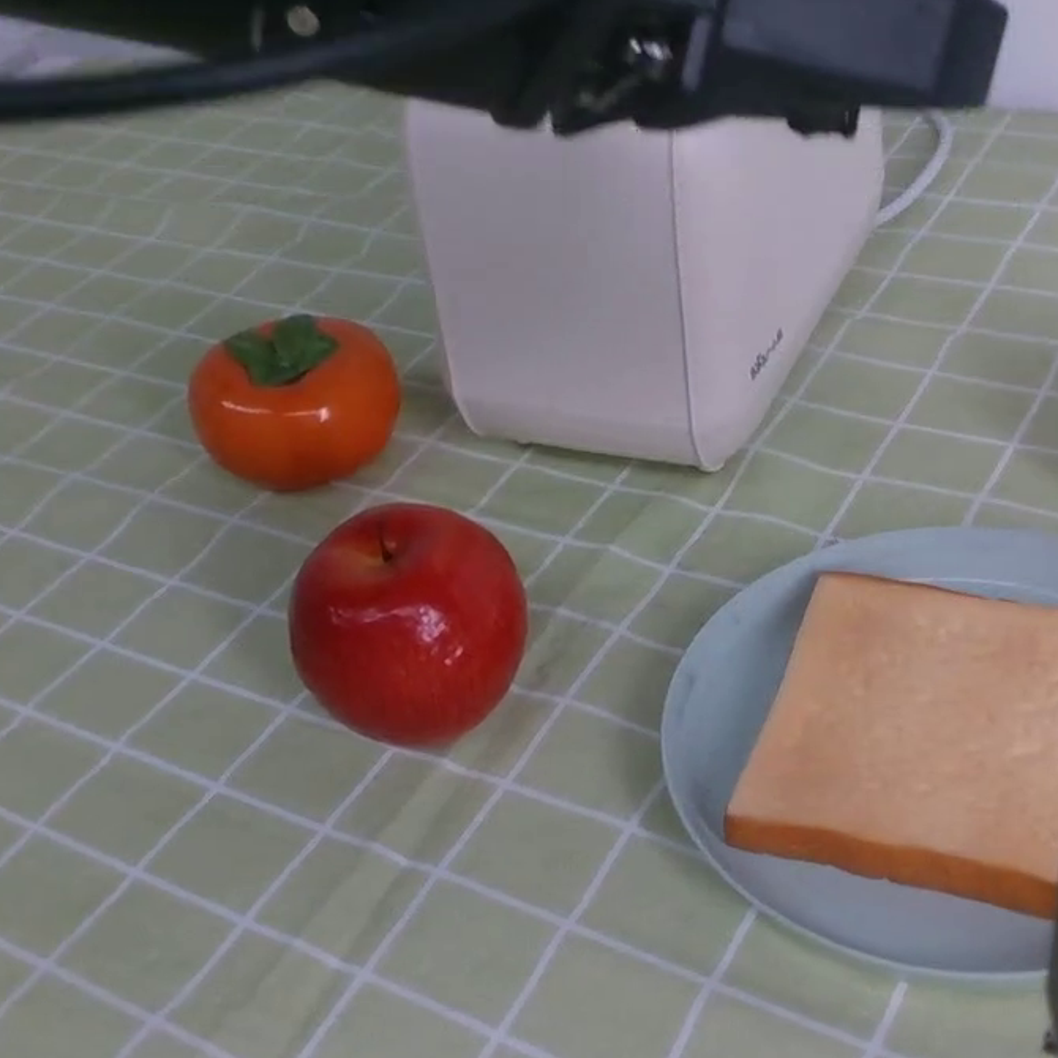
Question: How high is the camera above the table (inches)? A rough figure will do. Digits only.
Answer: 14

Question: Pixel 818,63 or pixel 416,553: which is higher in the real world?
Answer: pixel 818,63

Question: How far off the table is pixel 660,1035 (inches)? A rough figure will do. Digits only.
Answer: 0

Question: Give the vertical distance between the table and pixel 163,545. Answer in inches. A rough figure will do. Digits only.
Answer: 0

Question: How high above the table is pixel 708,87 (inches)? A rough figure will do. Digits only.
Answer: 10

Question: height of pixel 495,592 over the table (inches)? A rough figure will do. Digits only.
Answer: 2

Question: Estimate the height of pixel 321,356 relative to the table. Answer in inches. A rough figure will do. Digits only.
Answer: 2

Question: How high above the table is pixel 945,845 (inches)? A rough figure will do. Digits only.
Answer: 1

